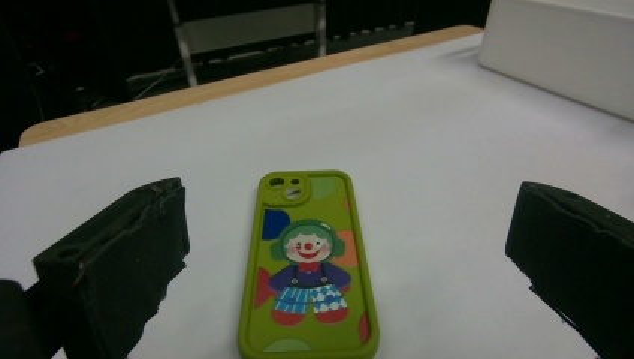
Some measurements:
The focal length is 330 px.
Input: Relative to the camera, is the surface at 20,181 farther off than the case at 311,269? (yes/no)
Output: Yes
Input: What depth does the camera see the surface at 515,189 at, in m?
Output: About 0.269 m from the camera.
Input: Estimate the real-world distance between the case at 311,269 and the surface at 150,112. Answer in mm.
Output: Straight line: 332 mm.
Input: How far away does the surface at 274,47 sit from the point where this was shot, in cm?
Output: I'd say 218.3 cm.
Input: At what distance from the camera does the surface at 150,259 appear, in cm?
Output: The depth is 7.0 cm.
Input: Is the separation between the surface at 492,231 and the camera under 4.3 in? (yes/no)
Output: No
